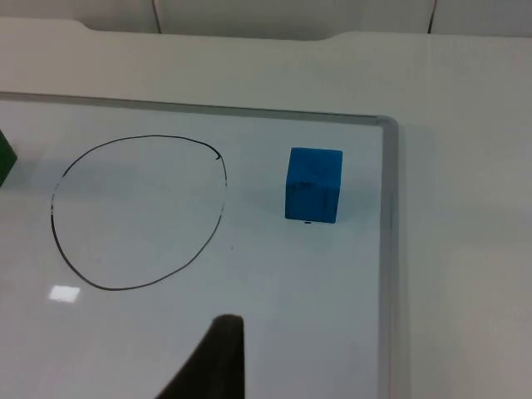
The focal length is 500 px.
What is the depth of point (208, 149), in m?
0.562
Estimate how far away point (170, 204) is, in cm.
51.0
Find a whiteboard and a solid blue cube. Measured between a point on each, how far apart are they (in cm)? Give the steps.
Whiteboard: at (141, 203), depth ≈ 51.3 cm
Solid blue cube: at (314, 169), depth ≈ 46.0 cm
Offset in the image plane ≈ 17.2 cm
Depth offset = 51.3 - 46.0 = 5.3 cm
Distance = √(offset in the image plane² + depth offset²) = √(17.2² + 5.3²) = 18.0 cm
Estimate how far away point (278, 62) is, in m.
0.671
